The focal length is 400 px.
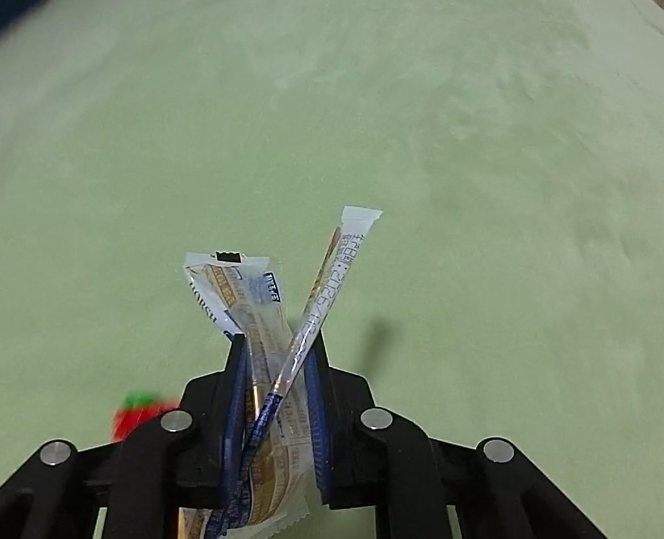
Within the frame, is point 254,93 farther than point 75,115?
No

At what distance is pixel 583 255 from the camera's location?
203 mm

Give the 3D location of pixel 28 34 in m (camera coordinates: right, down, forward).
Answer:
(-1.022, -0.817, 0.888)

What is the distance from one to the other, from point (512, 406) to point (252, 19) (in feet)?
1.739

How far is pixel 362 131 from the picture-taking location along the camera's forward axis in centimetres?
28.7

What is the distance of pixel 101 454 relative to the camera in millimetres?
72

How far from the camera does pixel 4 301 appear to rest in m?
0.253

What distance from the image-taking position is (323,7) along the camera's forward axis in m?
0.436

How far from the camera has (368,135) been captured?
0.933ft

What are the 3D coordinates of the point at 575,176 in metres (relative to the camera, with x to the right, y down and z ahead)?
(0.171, -0.061, 0.233)

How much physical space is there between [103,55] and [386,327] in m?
0.641

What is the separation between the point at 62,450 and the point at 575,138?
337 mm

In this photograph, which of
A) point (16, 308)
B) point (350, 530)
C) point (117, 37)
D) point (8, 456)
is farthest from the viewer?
point (117, 37)

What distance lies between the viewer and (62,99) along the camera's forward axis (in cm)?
45.4

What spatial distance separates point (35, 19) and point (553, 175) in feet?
5.884

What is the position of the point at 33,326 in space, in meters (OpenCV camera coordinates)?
(-0.221, 0.046, 0.234)

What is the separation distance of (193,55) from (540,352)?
481mm

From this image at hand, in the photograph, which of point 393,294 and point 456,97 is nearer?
point 393,294

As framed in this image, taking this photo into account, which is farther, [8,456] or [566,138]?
[566,138]

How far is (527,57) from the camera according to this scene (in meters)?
0.315

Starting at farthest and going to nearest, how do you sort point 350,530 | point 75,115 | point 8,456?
point 75,115 → point 8,456 → point 350,530

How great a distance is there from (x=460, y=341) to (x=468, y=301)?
0.076 feet

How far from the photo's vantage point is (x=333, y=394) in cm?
9.7
